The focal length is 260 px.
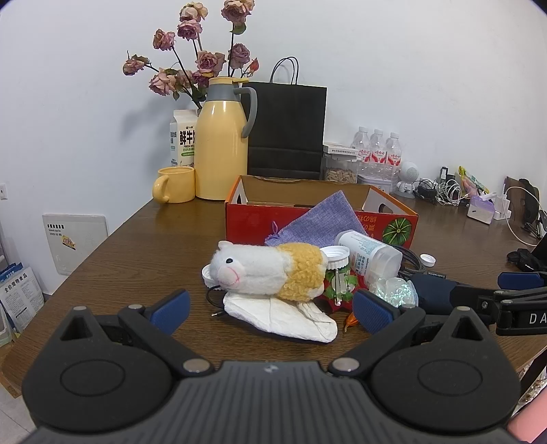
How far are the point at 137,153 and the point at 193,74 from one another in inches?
15.85

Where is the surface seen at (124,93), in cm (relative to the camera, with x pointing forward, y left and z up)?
(72.0, 53.4, 49.0)

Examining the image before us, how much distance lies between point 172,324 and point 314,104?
718 mm

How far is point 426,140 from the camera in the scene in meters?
0.832

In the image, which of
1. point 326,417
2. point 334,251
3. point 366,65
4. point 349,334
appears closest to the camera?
point 326,417

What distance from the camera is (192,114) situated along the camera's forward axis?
2.126 ft

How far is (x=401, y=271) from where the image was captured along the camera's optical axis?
12.67 inches

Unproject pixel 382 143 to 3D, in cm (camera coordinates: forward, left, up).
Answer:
(82.4, -39.9, 30.4)

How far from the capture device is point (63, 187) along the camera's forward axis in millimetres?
826

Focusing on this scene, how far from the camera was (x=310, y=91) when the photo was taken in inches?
26.14

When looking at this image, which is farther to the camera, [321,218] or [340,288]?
[321,218]

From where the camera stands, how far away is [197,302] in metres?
0.273

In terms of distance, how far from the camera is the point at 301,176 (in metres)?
0.758

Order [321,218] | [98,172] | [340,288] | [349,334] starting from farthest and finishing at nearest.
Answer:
[98,172] > [321,218] > [340,288] > [349,334]

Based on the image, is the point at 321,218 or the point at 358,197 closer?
the point at 321,218

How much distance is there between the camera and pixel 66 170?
0.801m

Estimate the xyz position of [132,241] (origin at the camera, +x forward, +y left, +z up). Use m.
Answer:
(0.393, 0.239, -0.023)

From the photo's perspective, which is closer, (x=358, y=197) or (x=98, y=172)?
(x=358, y=197)

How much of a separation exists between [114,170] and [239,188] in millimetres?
629

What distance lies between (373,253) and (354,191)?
36.0cm

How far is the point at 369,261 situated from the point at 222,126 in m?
0.458

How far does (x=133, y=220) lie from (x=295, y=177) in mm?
476

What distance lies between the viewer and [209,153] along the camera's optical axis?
58.4cm
